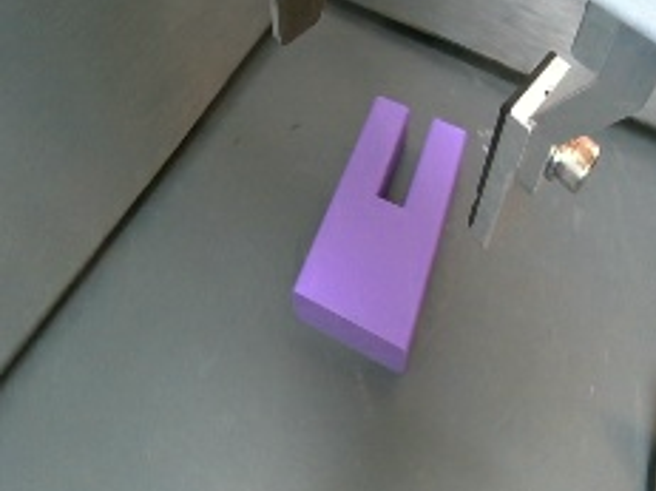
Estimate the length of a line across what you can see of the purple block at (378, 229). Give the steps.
True size ≈ 5.0 cm
Edges: (329, 209), (434, 252)
Apparent size = √((434 - 329)² + (252 - 209)²) = 113 px
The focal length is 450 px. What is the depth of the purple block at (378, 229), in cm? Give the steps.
Distance from the camera = focal length · true size / apparent size = 450 · 5.0 / 113 = 19.9 cm
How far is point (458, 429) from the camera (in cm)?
18.3
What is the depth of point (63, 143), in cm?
20.4
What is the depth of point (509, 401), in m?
0.189
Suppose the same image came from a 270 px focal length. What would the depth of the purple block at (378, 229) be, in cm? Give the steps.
Distance from the camera = focal length · true size / apparent size = 270 · 5.0 / 113 = 11.9 cm
